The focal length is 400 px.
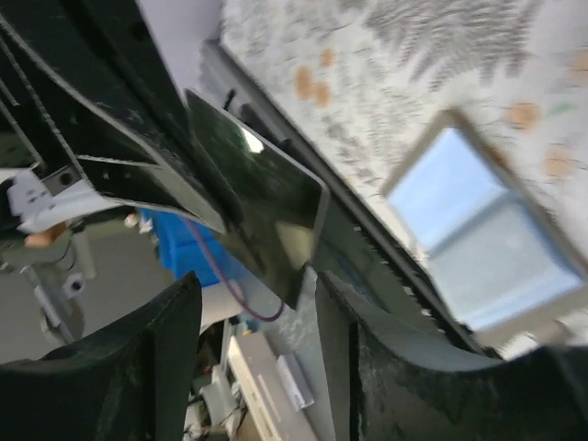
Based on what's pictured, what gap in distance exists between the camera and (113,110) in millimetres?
138

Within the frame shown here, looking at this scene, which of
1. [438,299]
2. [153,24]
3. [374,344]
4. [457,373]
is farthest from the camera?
[153,24]

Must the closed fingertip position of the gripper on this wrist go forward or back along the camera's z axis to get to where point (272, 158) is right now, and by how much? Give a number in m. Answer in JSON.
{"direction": "back", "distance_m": 0.021}

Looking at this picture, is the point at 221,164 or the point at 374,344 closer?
the point at 374,344

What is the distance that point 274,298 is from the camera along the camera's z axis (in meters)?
0.69

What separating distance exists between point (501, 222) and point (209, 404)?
95.2 cm

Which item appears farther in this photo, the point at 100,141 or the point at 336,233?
the point at 336,233

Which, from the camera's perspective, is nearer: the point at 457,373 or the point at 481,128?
the point at 457,373

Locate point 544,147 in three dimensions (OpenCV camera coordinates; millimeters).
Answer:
(155, -45, 259)

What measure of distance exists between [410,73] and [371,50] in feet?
0.17

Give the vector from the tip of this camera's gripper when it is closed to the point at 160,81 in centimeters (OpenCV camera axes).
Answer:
(-3.8, -7.4, 0.1)

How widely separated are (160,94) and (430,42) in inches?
9.56

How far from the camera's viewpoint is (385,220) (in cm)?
40.3

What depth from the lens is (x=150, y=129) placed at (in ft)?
0.47

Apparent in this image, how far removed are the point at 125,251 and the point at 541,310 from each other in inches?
90.67

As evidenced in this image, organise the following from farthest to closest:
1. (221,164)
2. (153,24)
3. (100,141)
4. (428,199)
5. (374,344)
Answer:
1. (153,24)
2. (428,199)
3. (100,141)
4. (221,164)
5. (374,344)

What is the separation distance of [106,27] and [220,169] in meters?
0.07

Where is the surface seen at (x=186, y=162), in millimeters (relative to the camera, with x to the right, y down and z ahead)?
(-40, -22, 146)

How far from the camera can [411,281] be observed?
15.30 inches

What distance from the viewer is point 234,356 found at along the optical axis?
2.550 ft

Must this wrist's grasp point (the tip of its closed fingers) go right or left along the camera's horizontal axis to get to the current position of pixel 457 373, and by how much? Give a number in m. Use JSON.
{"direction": "right", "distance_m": 0.031}

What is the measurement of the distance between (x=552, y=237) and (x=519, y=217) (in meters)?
0.02

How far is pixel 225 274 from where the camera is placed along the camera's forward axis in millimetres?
908

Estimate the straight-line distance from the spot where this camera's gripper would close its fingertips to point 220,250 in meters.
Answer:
0.76

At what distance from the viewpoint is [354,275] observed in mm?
468

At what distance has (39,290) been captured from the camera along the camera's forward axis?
0.69 metres

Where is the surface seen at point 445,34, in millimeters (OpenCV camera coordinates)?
(110, -137, 302)
